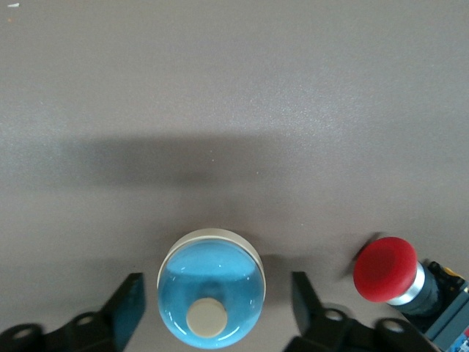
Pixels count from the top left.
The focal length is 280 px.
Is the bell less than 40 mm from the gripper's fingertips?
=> Yes
